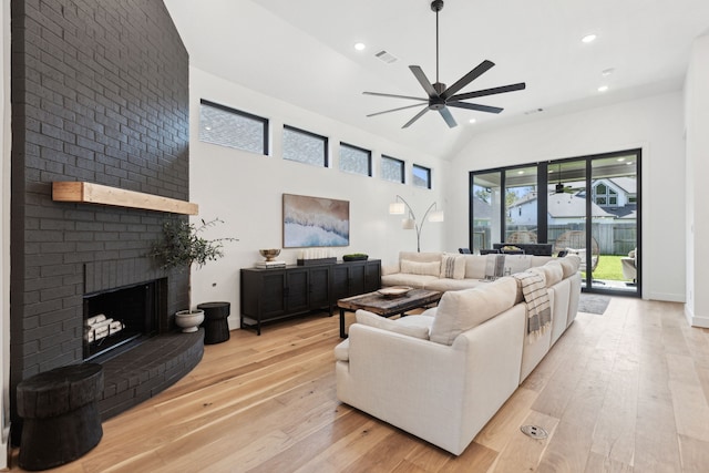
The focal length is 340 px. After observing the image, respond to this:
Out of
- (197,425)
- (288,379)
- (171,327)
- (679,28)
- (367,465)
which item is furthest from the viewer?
(679,28)

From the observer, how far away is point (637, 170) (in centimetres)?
649

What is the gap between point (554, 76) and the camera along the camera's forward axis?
5363mm

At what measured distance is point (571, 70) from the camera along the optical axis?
16.8 feet

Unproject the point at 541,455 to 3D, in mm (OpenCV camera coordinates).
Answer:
(1039, 1220, 1867)

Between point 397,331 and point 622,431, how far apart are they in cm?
152

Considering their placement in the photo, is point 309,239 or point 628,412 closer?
point 628,412

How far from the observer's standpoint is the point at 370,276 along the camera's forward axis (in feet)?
18.9

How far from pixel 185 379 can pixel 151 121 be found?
92.1 inches

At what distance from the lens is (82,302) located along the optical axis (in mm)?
2410

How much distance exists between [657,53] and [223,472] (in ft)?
22.5

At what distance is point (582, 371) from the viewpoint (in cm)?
302

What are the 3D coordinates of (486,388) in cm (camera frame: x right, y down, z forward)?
(80, 92, 203)

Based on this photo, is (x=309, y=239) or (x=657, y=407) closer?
(x=657, y=407)

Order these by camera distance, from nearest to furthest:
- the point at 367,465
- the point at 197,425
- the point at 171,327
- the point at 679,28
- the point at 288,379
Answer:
1. the point at 367,465
2. the point at 197,425
3. the point at 288,379
4. the point at 171,327
5. the point at 679,28

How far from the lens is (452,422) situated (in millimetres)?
1826

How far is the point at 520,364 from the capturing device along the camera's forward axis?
262 centimetres

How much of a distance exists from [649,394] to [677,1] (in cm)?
407

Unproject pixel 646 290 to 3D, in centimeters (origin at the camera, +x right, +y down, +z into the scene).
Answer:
(543, 101, 624)

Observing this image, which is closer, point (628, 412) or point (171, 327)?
point (628, 412)

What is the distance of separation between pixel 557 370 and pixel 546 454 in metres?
1.40

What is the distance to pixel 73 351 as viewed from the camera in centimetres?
228

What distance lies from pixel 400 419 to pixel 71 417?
1.86 metres
